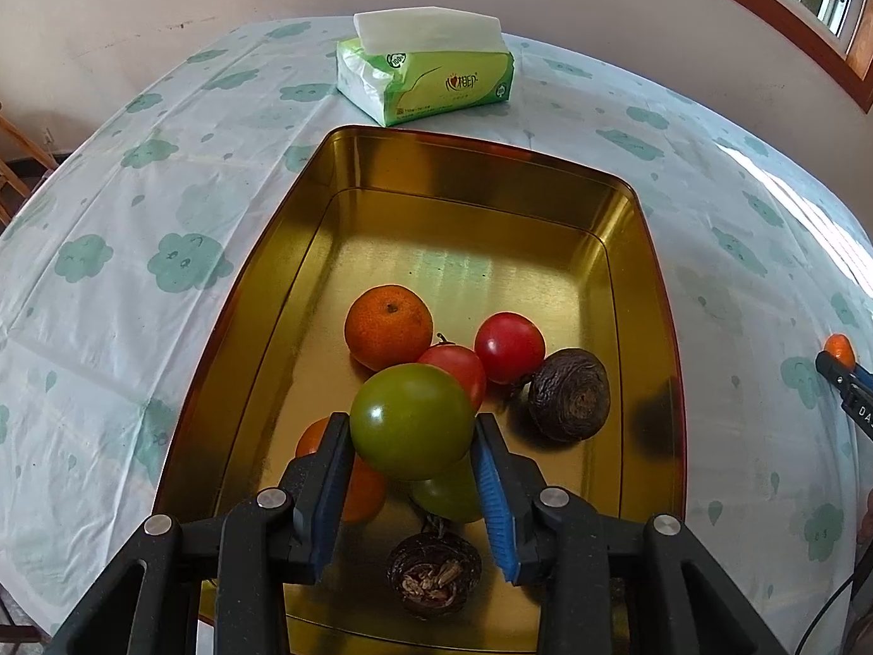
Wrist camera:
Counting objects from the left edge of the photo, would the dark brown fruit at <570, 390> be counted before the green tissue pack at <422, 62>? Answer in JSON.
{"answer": "no"}

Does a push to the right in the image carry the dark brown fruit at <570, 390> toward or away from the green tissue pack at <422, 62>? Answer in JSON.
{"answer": "away from"}

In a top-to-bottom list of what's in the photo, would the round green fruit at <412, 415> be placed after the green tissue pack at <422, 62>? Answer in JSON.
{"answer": "yes"}

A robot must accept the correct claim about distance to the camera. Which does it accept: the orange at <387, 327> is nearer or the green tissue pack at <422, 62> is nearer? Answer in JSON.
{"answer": "the orange is nearer"}

